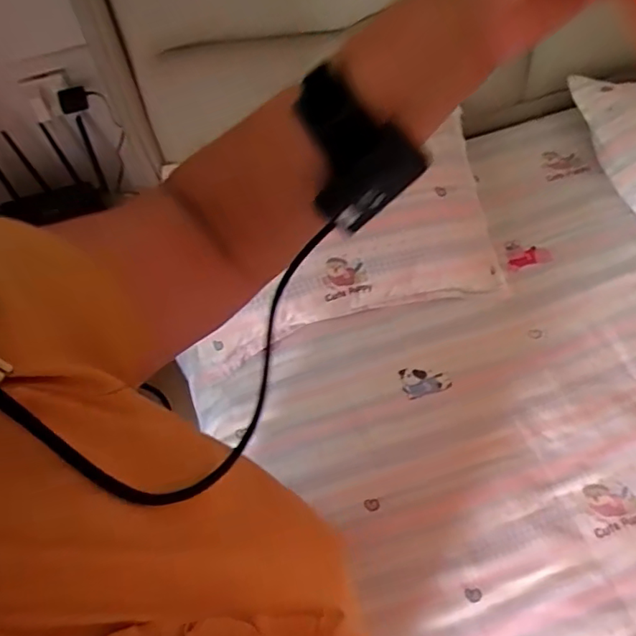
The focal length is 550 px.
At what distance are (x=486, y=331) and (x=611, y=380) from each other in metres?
0.250

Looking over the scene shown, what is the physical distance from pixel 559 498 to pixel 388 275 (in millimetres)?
513

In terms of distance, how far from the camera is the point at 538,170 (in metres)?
1.318

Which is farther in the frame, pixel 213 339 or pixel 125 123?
pixel 125 123

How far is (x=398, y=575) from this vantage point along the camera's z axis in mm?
913

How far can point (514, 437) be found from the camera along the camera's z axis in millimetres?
1009

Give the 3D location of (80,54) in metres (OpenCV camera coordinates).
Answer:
(-0.505, -0.560, 1.172)

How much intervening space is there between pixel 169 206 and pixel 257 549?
0.709 feet

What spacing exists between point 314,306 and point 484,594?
0.584 meters

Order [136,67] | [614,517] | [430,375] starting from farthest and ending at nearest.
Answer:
[136,67] > [430,375] > [614,517]

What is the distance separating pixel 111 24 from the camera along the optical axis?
1.138 m

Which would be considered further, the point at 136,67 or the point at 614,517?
the point at 136,67

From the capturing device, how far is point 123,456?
240mm

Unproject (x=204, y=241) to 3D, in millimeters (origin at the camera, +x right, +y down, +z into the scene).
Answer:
(-79, -53, 383)

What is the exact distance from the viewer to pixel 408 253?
1.117 meters

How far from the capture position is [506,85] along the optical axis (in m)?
1.247

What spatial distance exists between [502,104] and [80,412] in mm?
1327

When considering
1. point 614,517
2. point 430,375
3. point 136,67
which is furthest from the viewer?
point 136,67

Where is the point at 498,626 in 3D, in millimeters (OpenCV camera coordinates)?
(284, 485, 867)

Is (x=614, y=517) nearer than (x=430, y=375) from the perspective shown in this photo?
Yes

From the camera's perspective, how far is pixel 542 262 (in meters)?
1.196

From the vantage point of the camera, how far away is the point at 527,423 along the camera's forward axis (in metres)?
1.020

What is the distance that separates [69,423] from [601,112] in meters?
1.358
